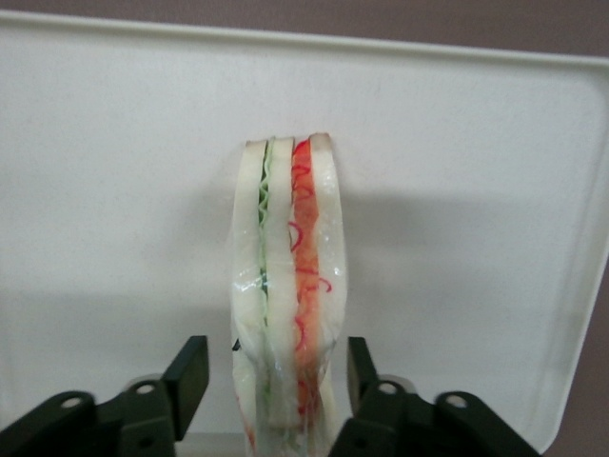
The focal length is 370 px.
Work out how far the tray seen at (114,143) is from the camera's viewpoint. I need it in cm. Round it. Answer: The camera is 20 centimetres from the tray seen at (114,143).
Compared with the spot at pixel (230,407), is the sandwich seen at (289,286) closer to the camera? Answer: yes
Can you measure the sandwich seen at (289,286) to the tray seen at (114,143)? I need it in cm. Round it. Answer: Roughly 13 centimetres in a straight line.
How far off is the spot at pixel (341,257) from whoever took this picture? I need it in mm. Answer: Depth: 152 millimetres.
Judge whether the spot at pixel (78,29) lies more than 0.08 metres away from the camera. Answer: yes
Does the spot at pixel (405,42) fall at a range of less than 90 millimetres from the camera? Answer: no
